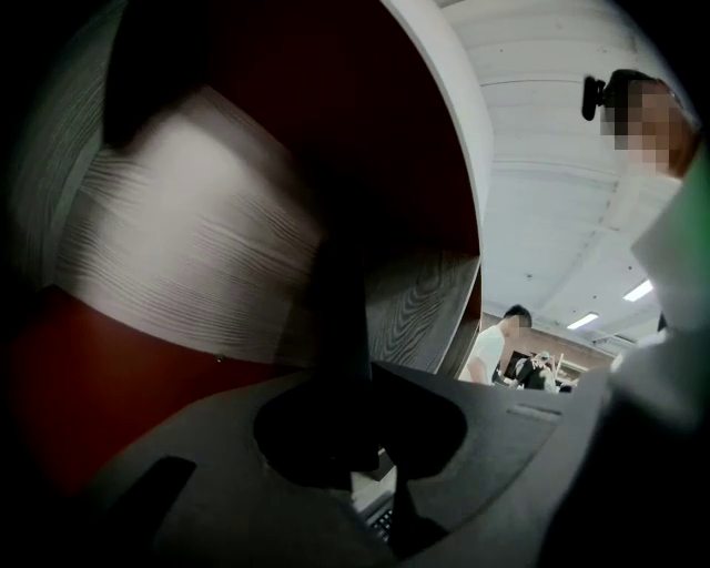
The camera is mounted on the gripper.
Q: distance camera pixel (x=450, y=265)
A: 15.7 cm
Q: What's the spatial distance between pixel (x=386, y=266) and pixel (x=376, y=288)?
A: 3.1 cm
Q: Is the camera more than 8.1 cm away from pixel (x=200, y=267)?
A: yes
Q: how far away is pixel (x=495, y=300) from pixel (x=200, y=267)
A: 564.3 cm
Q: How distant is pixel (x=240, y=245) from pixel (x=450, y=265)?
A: 19.7 cm
